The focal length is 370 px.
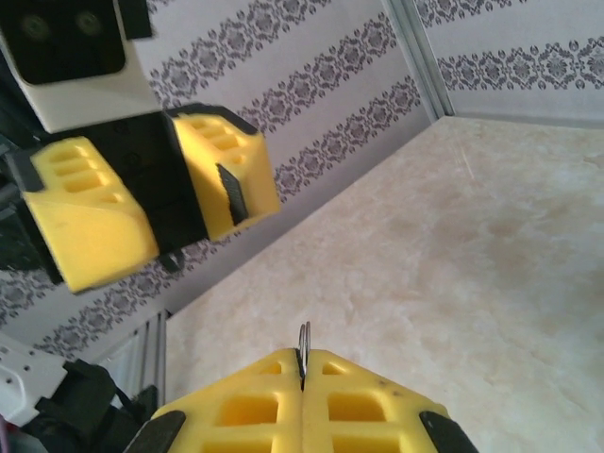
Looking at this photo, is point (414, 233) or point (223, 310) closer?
point (414, 233)

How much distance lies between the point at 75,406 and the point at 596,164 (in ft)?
2.213

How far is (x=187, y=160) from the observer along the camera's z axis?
16.3 cm

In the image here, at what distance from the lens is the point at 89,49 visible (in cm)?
15.2

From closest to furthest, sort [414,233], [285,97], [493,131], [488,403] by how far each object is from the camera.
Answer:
[488,403] → [414,233] → [493,131] → [285,97]

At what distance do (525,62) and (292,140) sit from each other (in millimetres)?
413

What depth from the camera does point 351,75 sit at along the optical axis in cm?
73.6

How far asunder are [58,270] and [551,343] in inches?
14.48

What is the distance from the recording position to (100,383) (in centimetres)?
44.6

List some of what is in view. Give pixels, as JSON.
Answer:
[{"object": "thin wire ring", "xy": [304, 338]}]

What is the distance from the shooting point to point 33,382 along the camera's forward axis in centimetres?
39.5

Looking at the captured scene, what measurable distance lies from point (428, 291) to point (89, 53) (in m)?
0.397

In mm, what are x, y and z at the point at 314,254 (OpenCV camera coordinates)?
(21, 40, 630)

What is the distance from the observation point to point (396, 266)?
497 mm

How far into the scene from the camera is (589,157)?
0.461 m

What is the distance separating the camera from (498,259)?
16.38 inches

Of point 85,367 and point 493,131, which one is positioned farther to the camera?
point 493,131

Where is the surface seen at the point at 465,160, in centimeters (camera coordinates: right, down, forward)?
(26.7, -11.4, 60.4)
